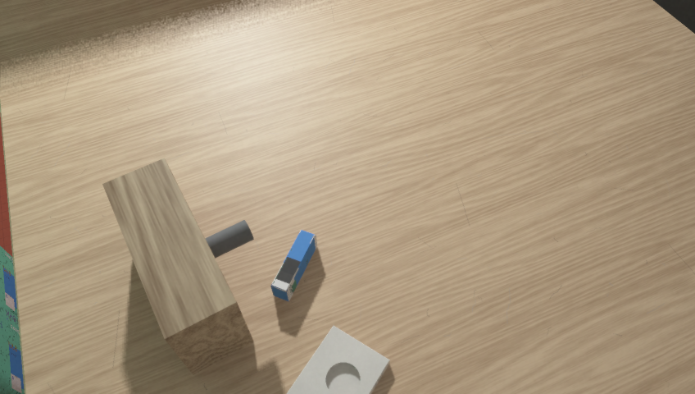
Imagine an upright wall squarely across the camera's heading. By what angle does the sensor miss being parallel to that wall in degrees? 55
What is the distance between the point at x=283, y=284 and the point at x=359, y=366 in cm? 8.6
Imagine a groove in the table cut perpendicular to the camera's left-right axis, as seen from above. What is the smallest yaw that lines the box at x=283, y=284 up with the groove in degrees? 24
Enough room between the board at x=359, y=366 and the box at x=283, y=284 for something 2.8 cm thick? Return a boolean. True
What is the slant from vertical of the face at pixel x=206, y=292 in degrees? 90
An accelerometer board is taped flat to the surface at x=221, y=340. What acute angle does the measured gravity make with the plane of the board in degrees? 0
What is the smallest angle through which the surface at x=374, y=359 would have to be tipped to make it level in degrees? 0
